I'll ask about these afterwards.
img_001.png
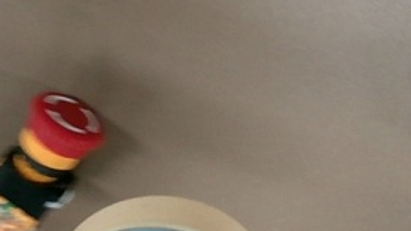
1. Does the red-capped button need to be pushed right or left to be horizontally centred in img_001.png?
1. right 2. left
1. right
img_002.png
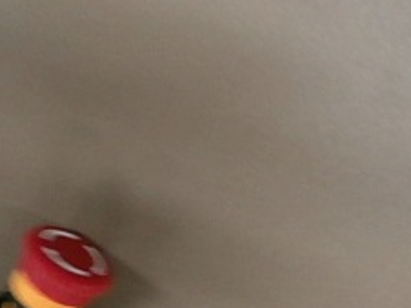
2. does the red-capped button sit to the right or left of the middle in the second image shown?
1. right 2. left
2. left
